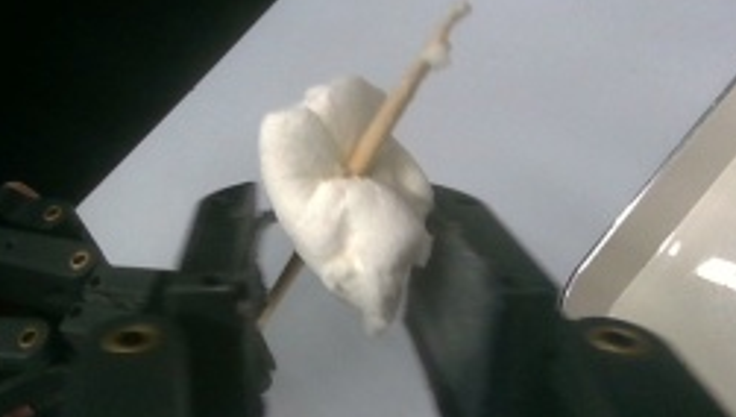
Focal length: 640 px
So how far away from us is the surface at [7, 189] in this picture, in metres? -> 0.178 m
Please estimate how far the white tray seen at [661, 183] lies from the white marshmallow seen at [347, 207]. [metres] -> 0.163 m
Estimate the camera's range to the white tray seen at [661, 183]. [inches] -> 8.6 in
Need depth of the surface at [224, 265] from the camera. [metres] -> 0.081 m
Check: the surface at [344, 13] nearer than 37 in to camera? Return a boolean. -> true
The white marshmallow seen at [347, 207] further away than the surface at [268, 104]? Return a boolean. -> false
